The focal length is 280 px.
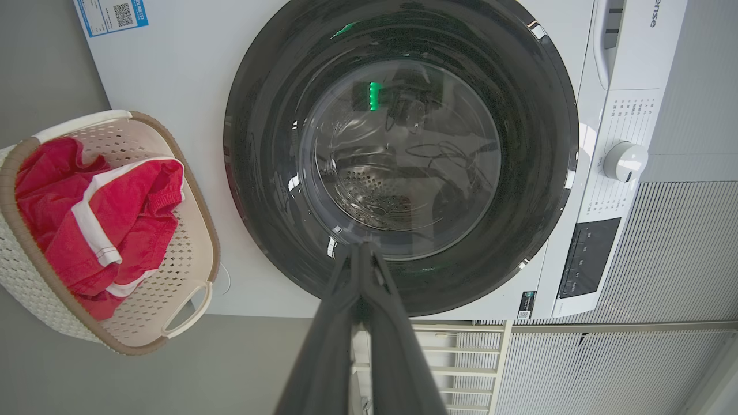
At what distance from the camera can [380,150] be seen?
456 millimetres

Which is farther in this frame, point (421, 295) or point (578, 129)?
point (421, 295)

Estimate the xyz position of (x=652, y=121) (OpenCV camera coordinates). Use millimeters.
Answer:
(418, -147, 395)

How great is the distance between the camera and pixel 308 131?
0.450m

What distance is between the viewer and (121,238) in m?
0.342

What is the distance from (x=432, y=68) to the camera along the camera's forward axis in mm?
393

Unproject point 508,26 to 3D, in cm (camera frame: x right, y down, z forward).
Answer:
(16.5, -23.2, 32.5)

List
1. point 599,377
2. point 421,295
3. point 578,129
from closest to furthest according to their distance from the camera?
point 578,129, point 421,295, point 599,377

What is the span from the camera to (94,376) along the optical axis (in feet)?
1.304

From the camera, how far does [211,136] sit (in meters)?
0.447

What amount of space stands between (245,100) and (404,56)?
0.233 m

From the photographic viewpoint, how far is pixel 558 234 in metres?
0.472

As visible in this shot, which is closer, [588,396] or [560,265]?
[560,265]

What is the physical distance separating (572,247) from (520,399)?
170.7 cm

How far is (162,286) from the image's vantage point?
43.4cm

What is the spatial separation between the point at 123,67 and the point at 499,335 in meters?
1.742

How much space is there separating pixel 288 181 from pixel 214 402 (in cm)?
63.0
